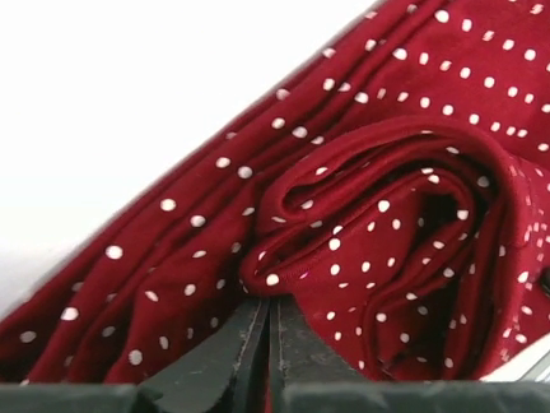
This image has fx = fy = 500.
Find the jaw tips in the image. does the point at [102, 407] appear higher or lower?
Lower.
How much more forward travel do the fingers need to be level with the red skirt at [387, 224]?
Roughly 20 millimeters.
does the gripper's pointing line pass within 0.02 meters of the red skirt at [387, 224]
Nope
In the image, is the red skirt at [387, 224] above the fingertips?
Yep.
